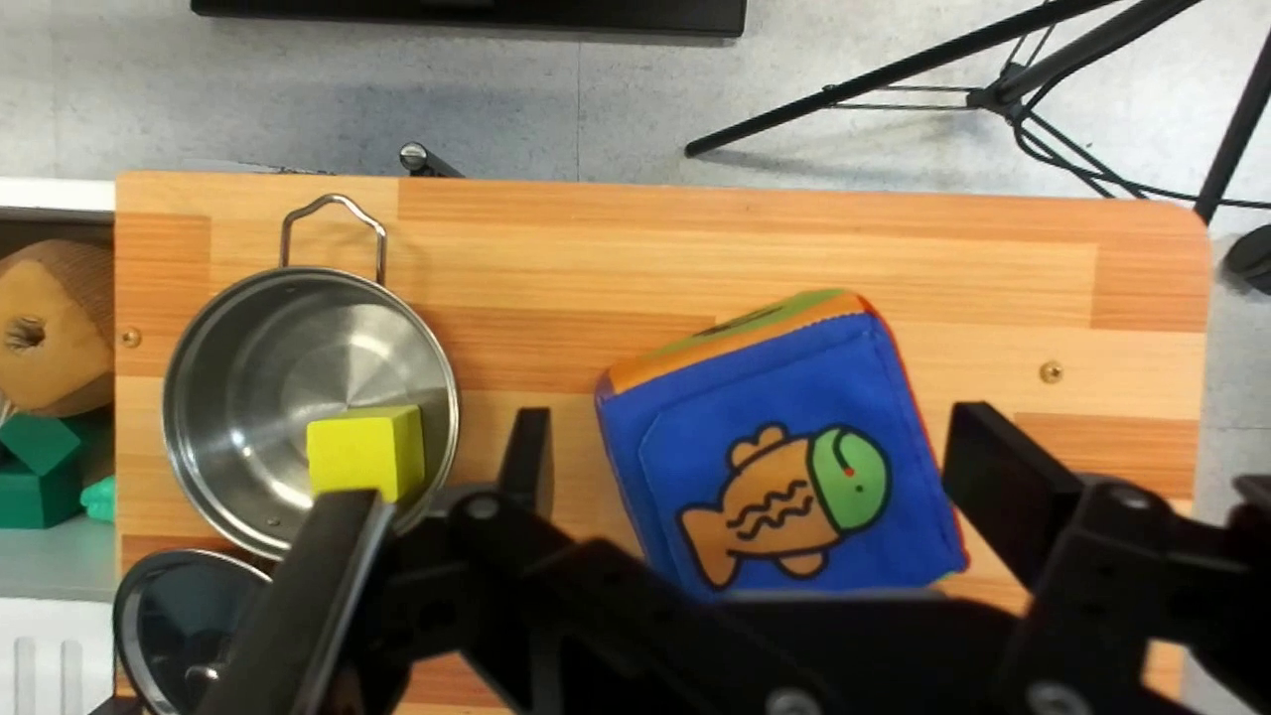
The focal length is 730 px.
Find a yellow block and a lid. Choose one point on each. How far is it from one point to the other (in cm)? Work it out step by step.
Yellow block: pixel (357, 451), depth ≈ 24.5 cm
Lid: pixel (184, 616), depth ≈ 26.7 cm
Offset across the image ≈ 9.6 cm
Depth offset = 26.7 - 24.5 = 2.2 cm
Total distance = sqrt(offset across the image^2 + depth offset^2) = sqrt(9.6^2 + 2.2^2) = 9.8 cm
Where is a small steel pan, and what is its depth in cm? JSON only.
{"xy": [298, 328], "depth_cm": 27.4}
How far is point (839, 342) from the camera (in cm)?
19.3
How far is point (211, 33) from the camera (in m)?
0.843
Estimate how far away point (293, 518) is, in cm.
26.7
